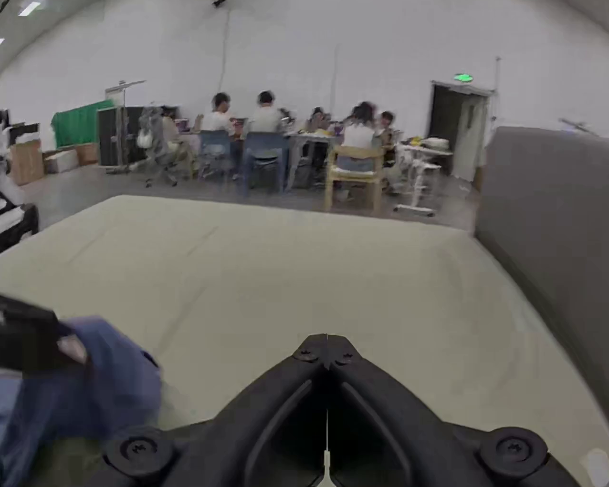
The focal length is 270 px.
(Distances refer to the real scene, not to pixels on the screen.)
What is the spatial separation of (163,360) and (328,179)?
8.594 feet

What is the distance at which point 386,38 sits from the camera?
4461mm

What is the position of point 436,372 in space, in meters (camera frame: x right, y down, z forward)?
(0.250, 0.256, 0.449)

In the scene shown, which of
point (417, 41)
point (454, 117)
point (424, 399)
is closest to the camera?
point (424, 399)

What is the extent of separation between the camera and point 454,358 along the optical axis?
476 millimetres

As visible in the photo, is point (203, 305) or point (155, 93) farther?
point (155, 93)

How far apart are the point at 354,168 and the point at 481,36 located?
5.182 metres

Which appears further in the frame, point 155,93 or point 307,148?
point 155,93

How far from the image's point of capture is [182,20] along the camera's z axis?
15.769ft

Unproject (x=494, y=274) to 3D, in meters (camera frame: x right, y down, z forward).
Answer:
(0.644, 0.118, 0.774)

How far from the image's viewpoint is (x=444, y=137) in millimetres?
5794

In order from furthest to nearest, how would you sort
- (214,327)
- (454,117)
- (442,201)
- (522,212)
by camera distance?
1. (454,117)
2. (442,201)
3. (522,212)
4. (214,327)

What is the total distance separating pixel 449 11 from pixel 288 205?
572.5 cm

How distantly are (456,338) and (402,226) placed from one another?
697mm

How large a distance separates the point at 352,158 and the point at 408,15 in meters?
4.518

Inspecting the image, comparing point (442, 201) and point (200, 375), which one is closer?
point (200, 375)

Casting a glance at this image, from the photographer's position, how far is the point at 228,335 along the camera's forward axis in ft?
1.769

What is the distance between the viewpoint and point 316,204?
3110 mm

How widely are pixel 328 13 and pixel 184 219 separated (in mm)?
5905

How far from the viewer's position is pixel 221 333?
21.30 inches

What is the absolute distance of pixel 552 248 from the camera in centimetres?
54.7

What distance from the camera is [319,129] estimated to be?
408.0 centimetres

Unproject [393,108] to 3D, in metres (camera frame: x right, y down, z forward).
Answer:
(1.855, -2.870, 5.101)
